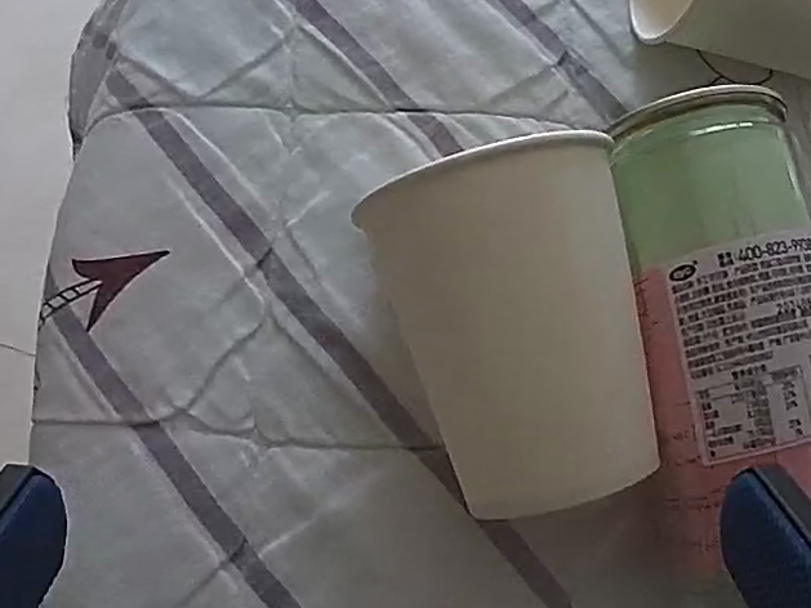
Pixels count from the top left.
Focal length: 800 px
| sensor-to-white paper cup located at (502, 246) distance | 7.3 inches |
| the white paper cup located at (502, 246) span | 3.5 inches |
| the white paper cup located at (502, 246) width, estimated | 2.3 inches |
